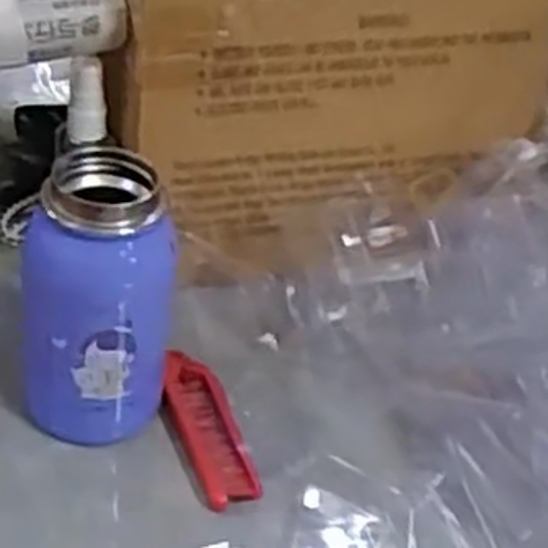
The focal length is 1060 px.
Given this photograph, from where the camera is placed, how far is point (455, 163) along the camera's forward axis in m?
0.69

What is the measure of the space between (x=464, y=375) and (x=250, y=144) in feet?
0.63

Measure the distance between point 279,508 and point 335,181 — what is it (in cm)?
22.9

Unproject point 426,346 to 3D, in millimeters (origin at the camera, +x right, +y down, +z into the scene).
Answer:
(80, 39, 572)

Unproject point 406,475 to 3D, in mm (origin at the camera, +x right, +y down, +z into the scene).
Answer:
(66, 101, 532)

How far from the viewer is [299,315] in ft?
2.22

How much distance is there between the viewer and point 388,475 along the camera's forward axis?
0.53 metres

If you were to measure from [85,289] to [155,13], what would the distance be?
0.566 feet

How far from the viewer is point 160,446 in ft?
1.84

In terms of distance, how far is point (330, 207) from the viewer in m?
0.68

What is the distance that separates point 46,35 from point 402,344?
0.25 metres

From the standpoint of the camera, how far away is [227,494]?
1.740 ft

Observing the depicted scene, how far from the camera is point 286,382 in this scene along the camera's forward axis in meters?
0.60

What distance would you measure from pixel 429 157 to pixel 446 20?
0.09 meters

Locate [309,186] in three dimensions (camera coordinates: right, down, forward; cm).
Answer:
(2.1, -5.3, 66.9)

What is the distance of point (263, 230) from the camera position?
678mm

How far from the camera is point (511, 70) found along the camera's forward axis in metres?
0.66
